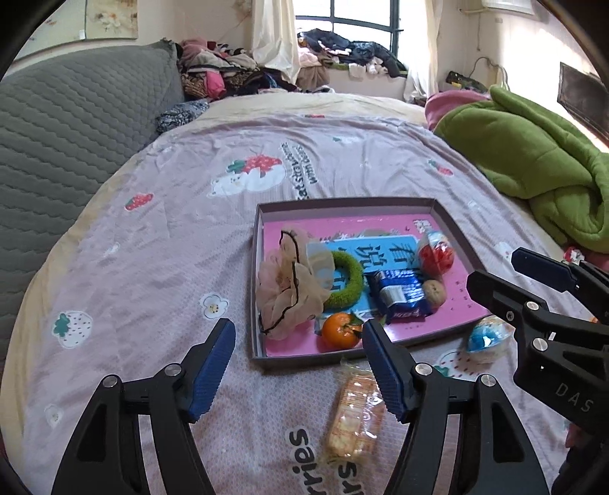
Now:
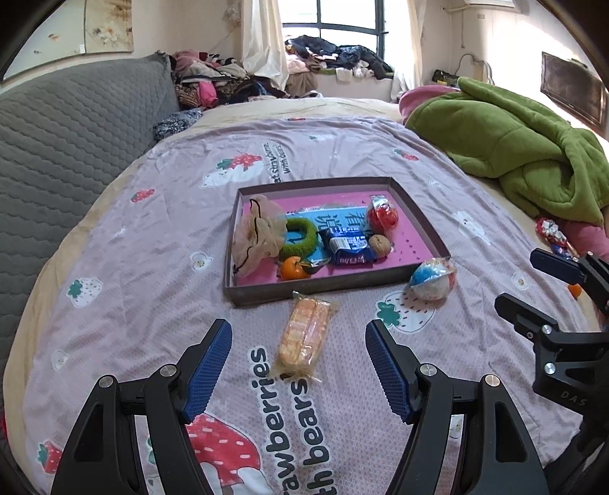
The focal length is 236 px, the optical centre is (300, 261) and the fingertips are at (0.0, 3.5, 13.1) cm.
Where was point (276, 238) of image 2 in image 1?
[321, 292]
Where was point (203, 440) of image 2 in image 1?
out of view
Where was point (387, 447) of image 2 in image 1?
out of view
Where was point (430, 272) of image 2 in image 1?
[492, 335]
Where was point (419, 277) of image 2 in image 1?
[481, 341]
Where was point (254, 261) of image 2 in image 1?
[292, 324]
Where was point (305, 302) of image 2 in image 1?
[359, 381]
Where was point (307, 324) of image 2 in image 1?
[362, 409]
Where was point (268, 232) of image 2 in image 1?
[312, 284]
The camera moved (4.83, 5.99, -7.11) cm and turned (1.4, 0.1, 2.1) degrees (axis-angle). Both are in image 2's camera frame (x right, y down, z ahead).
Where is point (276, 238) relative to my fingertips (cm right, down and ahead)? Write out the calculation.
Same point in image 1: (321, 292)
Lens distortion: small
Without the rotation = (321, 292) rotated by (-1.4, -0.1, -2.1) degrees = (322, 297)
Parallax in y = 297 - 238 = 59 px
Pixels from centre = 297 - 261 = 36 px
Depth = (focal length * move down - pixels from centre * move ahead) / parallax = (236 * 5.99 - 36 * (-7.11)) / 59 = (1413.64 - (-255.96)) / 59 = 1669.6 / 59 = 28.3 cm
Right of the camera = (x - centre x) * depth / focal length = (276 - 300) * 28.3 / 236 = -2.9 cm
Down from the camera = (y - centre y) * depth / focal length = (238 - 261) * 28.3 / 236 = -2.8 cm
From the fingertips = (right, down, depth) - fingertips = (-2.9, -2.8, 28.3) - (0.0, 3.5, 13.1) = (-2.9, -6.3, 15.2) cm
Is that point where the fingertips would close? no
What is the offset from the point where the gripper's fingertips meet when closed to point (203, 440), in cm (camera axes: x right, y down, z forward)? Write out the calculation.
Same point in image 1: out of view, so can't triangulate
Depth by eye: about 15.6 cm
Right of the camera: about -9.0 cm
Down from the camera: about 16.6 cm
From the fingertips = (right, down, depth) - fingertips = (-9.0, 16.6, 15.6) - (0.0, 3.5, 13.1) = (-9.0, 13.1, 2.5) cm
Is that point where the fingertips would close? no
